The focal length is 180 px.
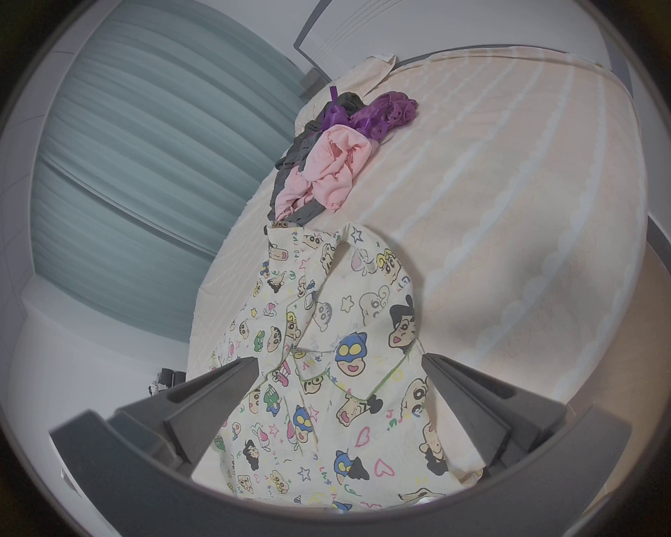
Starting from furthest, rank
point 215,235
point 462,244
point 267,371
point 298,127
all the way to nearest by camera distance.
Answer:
point 215,235 > point 298,127 > point 267,371 > point 462,244

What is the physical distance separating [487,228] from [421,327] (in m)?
0.122

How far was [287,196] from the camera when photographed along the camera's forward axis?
424 mm

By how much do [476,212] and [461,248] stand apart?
0.046m

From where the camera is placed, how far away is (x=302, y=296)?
0.298 meters

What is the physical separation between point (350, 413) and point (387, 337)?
0.321 feet

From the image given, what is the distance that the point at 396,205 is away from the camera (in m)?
0.246

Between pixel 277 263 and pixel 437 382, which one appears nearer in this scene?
pixel 437 382

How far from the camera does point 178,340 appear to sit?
6.338ft

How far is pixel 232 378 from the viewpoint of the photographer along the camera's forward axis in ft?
0.219

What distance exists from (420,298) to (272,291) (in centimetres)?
30.5

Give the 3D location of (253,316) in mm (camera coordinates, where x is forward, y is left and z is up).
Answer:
(406, 195, -115)

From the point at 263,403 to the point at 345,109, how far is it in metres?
0.673

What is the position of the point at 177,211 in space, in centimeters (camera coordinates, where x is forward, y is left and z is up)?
(119.4, 133.5, 48.9)

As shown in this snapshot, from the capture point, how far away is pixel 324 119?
1.219 ft

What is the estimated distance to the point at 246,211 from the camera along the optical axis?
3.377 feet

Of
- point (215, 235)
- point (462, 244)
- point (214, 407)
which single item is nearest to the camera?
point (214, 407)

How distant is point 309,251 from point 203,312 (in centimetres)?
94.5

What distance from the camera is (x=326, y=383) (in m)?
0.198

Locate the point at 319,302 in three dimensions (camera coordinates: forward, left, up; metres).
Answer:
(0.278, 0.024, -0.052)

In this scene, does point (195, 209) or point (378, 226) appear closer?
point (378, 226)

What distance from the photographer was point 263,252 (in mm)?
524

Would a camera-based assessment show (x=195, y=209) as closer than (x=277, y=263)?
No
